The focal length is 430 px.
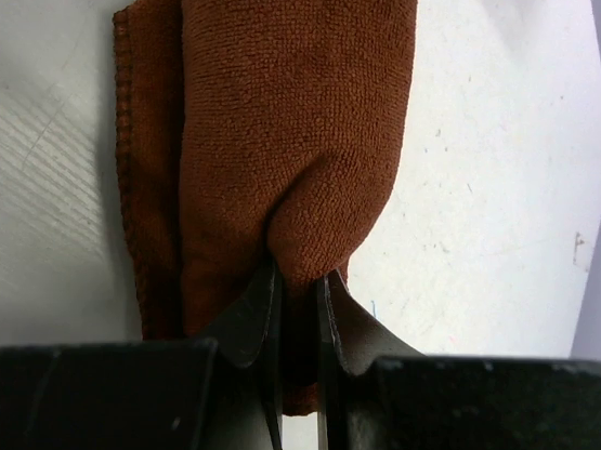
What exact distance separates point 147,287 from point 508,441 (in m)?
0.13

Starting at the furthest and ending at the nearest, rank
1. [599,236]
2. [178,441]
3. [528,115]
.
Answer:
[599,236]
[528,115]
[178,441]

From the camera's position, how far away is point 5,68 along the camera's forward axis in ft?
0.39

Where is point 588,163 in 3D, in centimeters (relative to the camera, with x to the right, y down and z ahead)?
(40.3, -8.6, 58.5)

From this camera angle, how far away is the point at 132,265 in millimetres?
146

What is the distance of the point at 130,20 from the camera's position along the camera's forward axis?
0.14 m

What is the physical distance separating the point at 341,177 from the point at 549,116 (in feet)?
1.40

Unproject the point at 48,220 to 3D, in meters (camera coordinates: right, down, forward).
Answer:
(-0.076, -0.001, 0.127)

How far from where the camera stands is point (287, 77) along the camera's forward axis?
124 millimetres

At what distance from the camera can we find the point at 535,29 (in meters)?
0.41

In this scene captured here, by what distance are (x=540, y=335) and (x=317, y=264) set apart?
45.4 centimetres

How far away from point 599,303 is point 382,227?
1.900ft

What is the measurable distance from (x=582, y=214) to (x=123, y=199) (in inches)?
24.48

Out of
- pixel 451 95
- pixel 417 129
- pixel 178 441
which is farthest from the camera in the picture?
pixel 451 95

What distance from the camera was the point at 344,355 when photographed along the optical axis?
7.2 cm

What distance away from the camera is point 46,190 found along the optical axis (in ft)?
0.41

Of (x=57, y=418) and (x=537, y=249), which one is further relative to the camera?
(x=537, y=249)

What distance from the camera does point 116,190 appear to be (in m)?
0.14

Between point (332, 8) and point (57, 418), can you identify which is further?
point (332, 8)

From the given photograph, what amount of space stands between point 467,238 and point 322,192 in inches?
9.29

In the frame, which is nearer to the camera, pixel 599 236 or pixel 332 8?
pixel 332 8

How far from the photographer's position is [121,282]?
14.4 centimetres

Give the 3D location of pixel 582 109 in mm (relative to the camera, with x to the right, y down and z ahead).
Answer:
(369, -151, 546)
